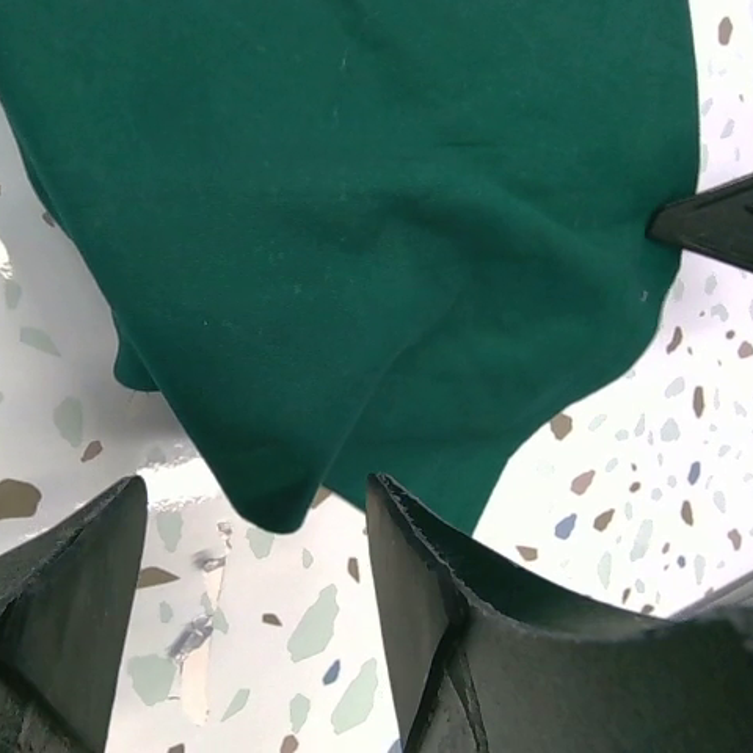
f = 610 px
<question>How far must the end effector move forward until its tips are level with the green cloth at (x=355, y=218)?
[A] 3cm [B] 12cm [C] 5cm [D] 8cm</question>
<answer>D</answer>
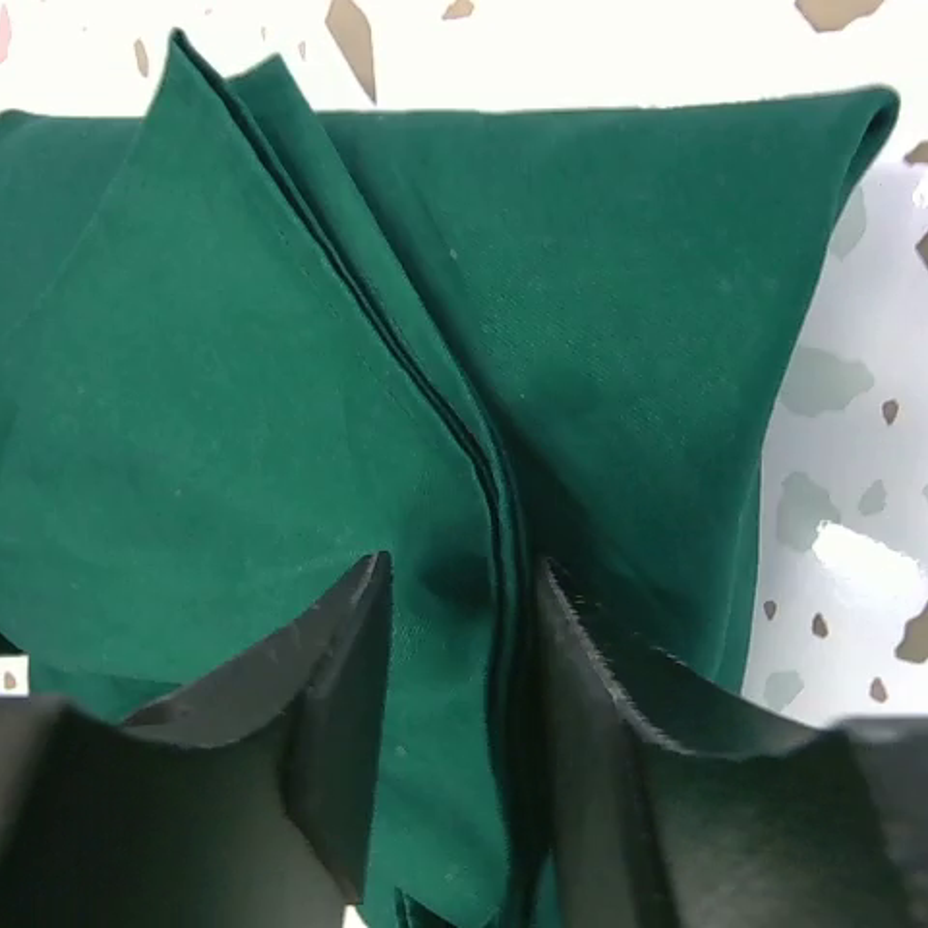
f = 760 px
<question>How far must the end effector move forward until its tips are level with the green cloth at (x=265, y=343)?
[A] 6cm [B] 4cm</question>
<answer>B</answer>
